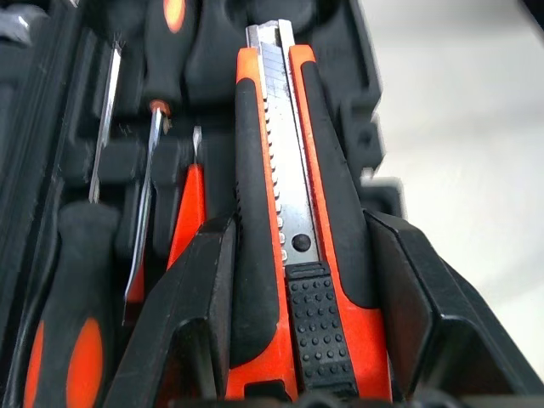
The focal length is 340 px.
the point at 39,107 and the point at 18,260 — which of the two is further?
the point at 39,107

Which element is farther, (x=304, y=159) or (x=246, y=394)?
(x=304, y=159)

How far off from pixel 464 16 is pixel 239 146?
0.153 m

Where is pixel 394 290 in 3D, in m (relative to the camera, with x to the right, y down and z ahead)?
(0.027, 0.019, 0.075)

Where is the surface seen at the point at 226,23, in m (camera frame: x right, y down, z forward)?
(-0.021, -0.082, 0.150)

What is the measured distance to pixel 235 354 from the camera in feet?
0.258

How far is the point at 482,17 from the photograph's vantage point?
17.7 cm

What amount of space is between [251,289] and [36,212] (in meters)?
0.095

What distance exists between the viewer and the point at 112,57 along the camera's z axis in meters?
0.161

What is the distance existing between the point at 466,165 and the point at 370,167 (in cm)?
6.5

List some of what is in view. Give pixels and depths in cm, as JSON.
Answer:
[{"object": "utility knife", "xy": [293, 246], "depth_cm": 9.7}]

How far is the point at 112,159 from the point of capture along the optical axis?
0.135 metres

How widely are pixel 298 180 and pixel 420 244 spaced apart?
0.047 m

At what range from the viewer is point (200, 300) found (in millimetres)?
63

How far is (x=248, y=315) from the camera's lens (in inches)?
3.24

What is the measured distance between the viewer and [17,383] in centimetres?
10.0

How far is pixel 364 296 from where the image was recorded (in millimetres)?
85

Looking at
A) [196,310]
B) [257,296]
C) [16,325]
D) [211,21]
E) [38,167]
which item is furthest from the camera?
[211,21]
